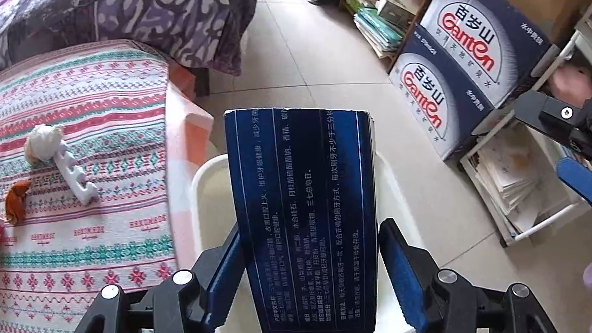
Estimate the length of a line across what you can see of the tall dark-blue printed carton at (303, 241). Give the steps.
Actual size: about 5.3 cm
Opposite edges: (242, 244), (376, 238)
Apparent size = sqrt((376 - 242)^2 + (244 - 238)^2) = 134 px
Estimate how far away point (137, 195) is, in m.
0.212
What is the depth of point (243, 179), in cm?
9.7
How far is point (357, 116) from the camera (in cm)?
9.6
